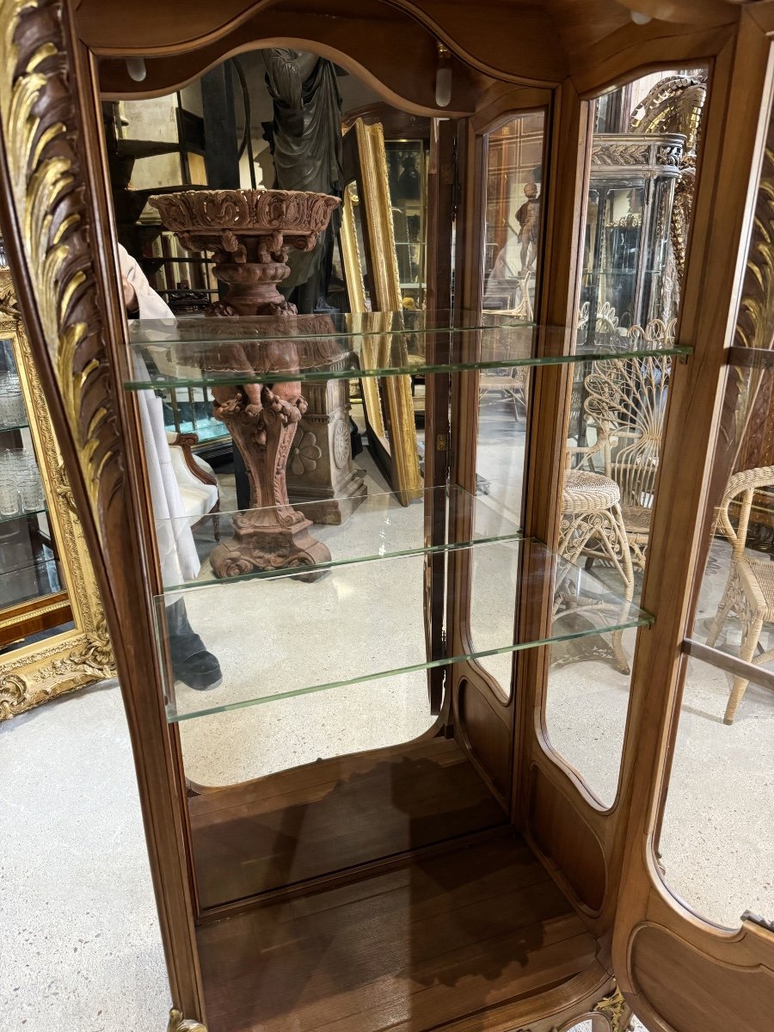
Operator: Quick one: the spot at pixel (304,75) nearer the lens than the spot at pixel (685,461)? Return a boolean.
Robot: false
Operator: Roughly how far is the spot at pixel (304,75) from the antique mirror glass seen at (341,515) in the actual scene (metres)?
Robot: roughly 0.67 metres
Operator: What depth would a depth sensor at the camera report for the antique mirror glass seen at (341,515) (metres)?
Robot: roughly 1.36 metres
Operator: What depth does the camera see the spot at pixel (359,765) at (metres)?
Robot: roughly 1.56 metres
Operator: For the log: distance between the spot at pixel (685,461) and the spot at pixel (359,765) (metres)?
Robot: roughly 0.81 metres
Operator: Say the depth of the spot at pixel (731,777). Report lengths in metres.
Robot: roughly 1.08 metres
